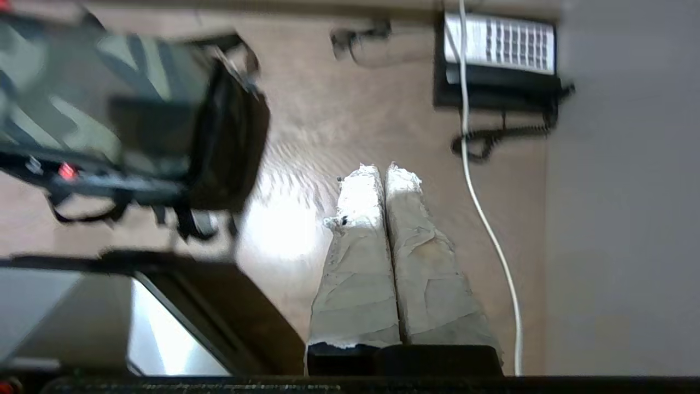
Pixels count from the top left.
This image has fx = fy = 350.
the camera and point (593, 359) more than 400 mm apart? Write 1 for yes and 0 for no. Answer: 1
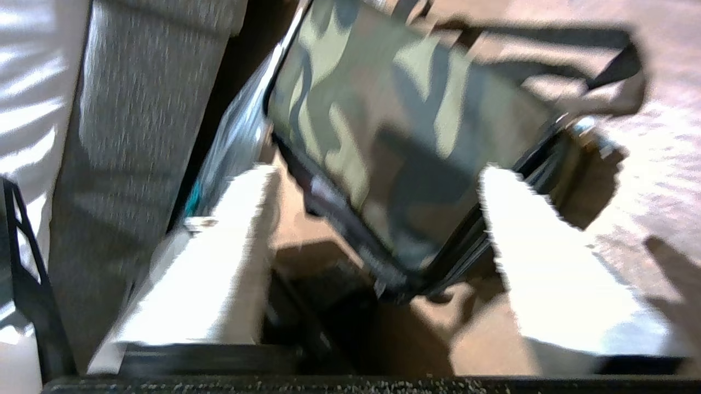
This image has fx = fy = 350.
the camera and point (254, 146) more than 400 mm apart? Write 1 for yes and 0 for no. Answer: 1
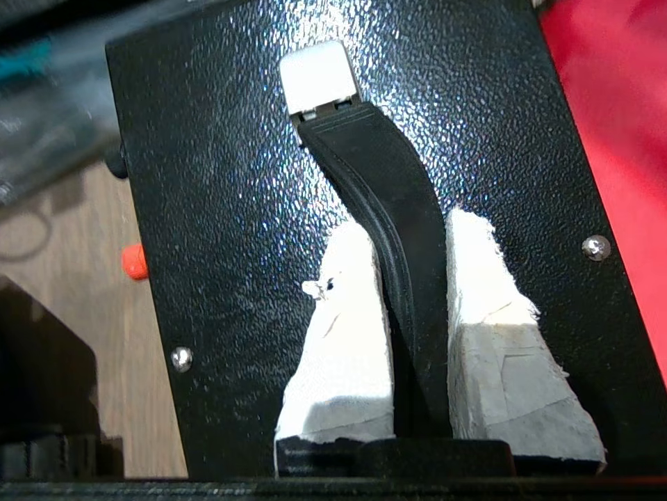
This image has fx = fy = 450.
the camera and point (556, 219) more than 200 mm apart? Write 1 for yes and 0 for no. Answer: 0
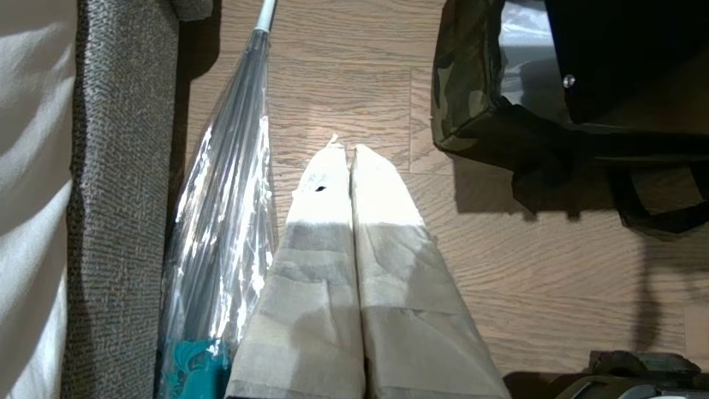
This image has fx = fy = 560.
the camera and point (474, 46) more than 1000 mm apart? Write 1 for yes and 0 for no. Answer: 0
